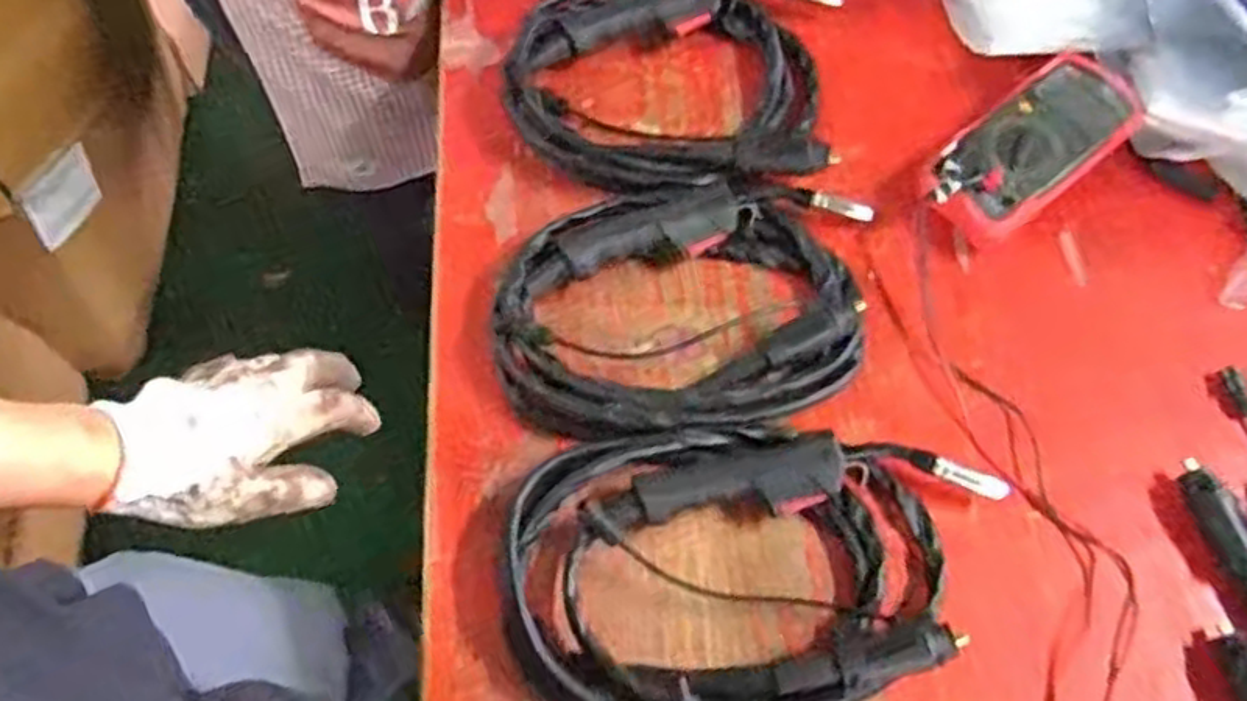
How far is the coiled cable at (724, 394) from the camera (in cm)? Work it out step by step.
Endpoints: (492, 330), (860, 292)
Actual size ≈ 30.3 cm
Size in pixels = sqrt((860 - 492)^2 + (330 - 292)^2) = 370 px
Focal length ≈ 940 px
Depth = focal length * actual size / size in pixels = 940 * 30.3 / 370 = 77.0 cm
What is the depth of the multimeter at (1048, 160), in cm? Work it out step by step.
Endpoints: (946, 219), (1119, 75)
Actual size ≈ 19.7 cm
Size in pixels = sqrt((1119 - 946)^2 + (219 - 75)^2) = 225 px
Depth = focal length * actual size / size in pixels = 940 * 19.7 / 225 = 82.3 cm
